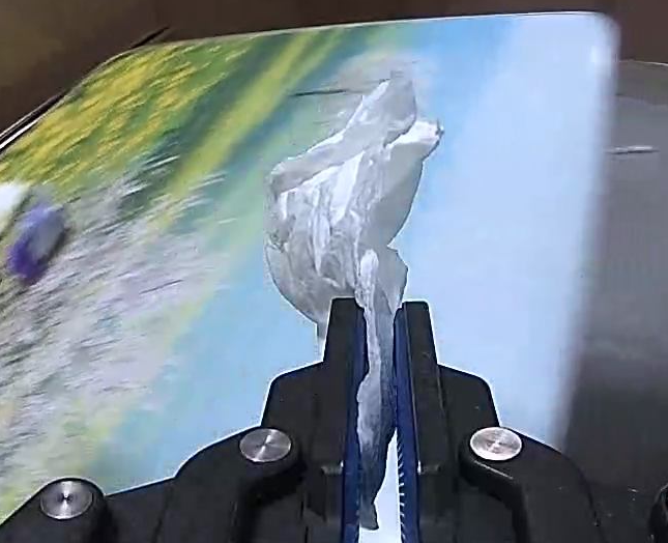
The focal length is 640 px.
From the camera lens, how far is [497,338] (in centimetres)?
29.2

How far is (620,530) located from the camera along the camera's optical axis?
0.07m

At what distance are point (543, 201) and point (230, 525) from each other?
1.028ft

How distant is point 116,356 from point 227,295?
75 millimetres

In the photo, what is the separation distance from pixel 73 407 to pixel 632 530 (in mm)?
320

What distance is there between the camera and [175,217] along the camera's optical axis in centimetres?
44.0

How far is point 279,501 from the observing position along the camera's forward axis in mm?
78

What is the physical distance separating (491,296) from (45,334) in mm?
275

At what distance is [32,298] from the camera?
0.41m

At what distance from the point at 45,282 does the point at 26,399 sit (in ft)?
0.35

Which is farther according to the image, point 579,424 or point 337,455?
point 579,424

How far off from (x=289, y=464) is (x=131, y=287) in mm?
338

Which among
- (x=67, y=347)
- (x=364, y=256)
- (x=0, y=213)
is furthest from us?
(x=0, y=213)

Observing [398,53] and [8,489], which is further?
[398,53]

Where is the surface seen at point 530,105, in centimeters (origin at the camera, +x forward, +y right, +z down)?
(41.6, 13.6, -11.2)

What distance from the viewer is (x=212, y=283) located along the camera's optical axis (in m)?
0.38

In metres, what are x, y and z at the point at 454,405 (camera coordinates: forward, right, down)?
(0.094, 0.018, 0.021)

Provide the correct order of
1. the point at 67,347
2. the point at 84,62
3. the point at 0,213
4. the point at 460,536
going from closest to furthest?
the point at 460,536, the point at 67,347, the point at 0,213, the point at 84,62

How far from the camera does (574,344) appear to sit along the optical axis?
0.27 m

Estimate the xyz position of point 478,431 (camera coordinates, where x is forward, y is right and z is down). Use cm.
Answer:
(8.6, 2.0, 2.3)

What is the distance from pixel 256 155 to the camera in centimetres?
46.8

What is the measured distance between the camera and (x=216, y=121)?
527 mm

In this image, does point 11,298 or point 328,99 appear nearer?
point 11,298
